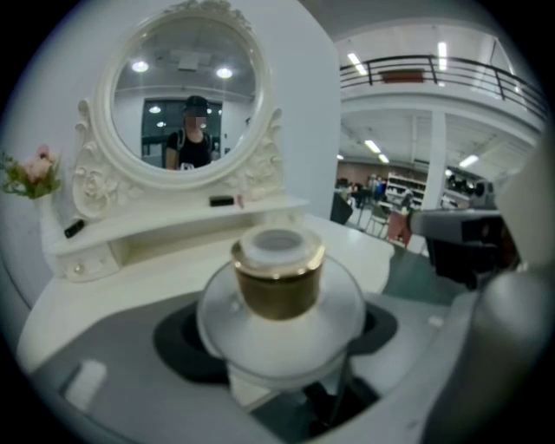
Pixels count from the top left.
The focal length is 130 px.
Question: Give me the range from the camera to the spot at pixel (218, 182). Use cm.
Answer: Estimated at 35 cm.

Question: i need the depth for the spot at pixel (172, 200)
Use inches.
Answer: It's roughly 11 in from the lens.

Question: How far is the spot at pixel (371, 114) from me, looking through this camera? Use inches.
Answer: Roughly 80 in from the viewpoint.

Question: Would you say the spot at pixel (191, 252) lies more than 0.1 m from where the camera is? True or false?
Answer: true

